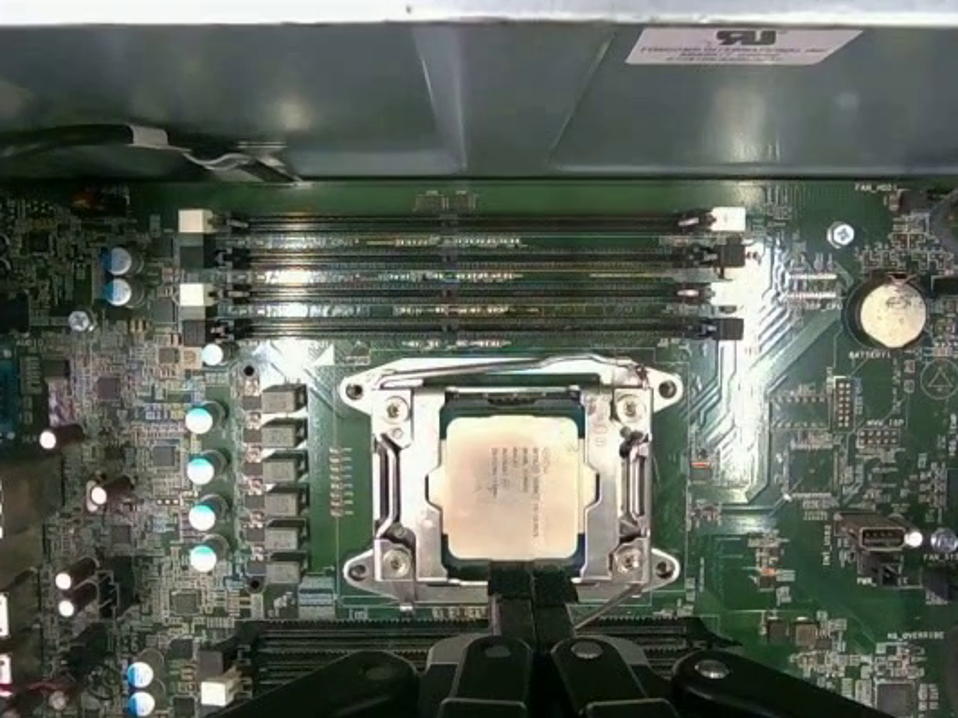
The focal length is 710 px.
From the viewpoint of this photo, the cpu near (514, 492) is 212 mm away.
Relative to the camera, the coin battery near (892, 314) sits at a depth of 212 mm.
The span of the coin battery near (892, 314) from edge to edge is 24 mm.
